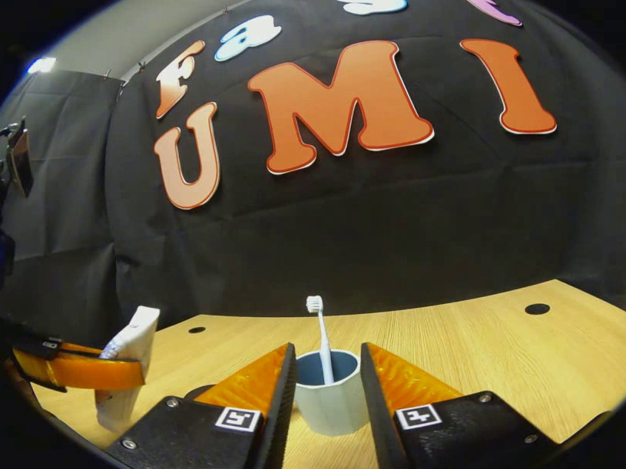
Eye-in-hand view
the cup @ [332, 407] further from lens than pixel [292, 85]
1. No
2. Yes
1. No
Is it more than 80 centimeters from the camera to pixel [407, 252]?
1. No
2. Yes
1. No
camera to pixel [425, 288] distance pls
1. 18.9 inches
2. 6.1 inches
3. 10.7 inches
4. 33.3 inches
1. 18.9 inches
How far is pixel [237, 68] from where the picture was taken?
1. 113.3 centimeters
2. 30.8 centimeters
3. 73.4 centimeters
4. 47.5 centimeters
4. 47.5 centimeters
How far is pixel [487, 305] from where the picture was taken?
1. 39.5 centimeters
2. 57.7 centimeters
1. 39.5 centimeters
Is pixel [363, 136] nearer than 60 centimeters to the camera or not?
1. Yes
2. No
1. Yes
